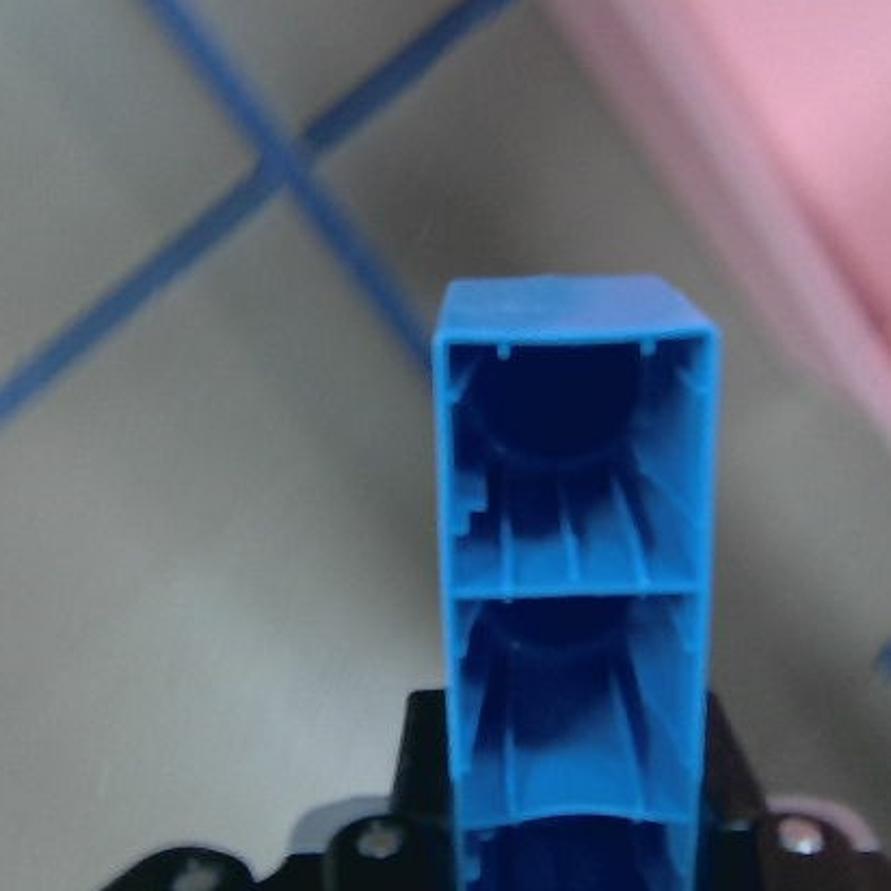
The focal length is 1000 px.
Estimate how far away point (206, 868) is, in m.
0.10
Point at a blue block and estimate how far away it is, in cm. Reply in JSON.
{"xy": [576, 576], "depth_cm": 12.5}
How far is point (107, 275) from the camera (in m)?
0.30
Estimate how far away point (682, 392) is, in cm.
12.6
